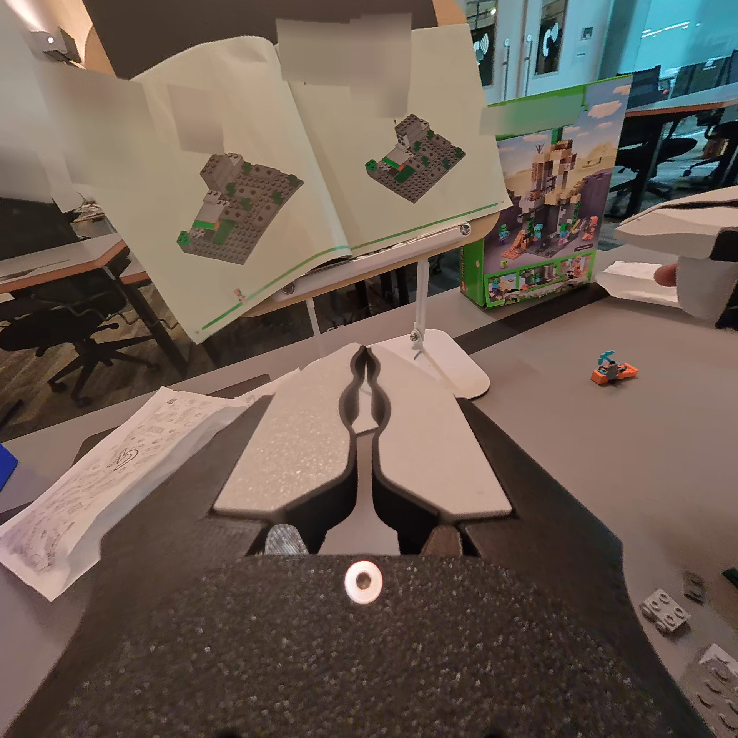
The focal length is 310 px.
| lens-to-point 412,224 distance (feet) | 1.0 |
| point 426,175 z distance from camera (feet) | 1.0 |
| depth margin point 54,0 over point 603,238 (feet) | 2.3 |
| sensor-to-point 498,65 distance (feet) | 13.4 |
